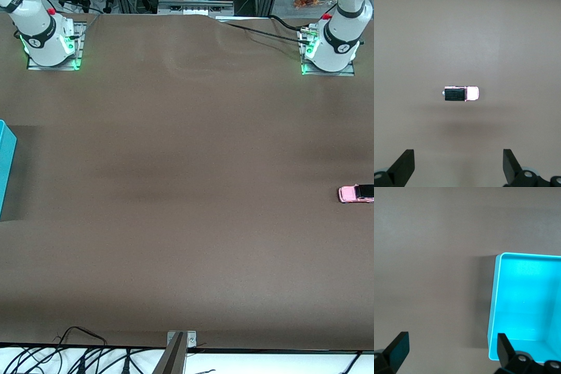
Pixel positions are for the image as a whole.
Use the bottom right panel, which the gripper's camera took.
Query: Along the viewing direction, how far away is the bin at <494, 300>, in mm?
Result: 426 millimeters
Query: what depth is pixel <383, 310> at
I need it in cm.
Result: 52.2 centimeters
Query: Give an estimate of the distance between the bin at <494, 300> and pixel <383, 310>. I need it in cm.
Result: 39.0 centimeters
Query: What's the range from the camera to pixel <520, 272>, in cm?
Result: 49.9 centimeters
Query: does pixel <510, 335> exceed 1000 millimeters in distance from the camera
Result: nope
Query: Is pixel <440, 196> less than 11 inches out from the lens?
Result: nope
